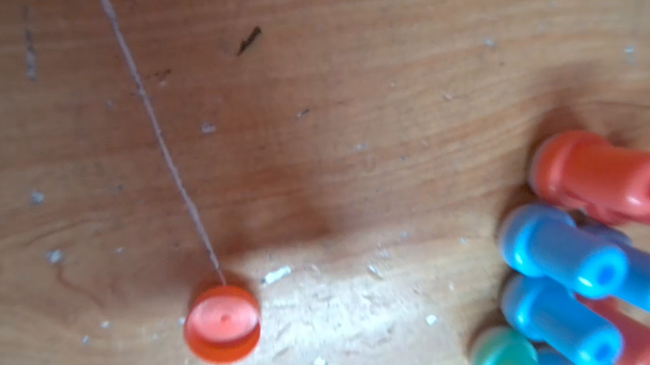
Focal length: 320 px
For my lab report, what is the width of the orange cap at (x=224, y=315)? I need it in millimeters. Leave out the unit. 26
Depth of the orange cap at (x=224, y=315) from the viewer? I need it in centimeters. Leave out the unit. 11
